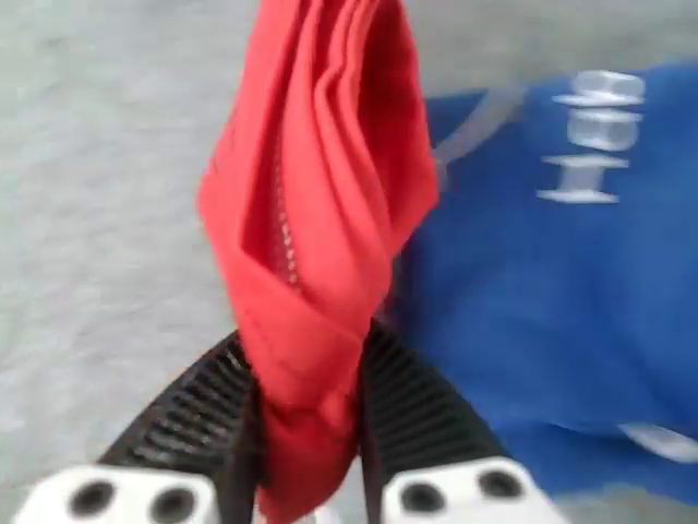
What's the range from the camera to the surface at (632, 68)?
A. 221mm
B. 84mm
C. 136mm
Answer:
A
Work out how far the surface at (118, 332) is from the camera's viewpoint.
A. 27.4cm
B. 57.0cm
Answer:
A
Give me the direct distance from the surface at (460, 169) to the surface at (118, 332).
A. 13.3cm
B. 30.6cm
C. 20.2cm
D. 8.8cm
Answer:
C
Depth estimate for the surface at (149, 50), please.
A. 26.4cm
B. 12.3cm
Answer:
A
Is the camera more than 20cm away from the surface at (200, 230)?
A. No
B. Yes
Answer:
B
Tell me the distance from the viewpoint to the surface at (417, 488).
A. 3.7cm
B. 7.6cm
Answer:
B
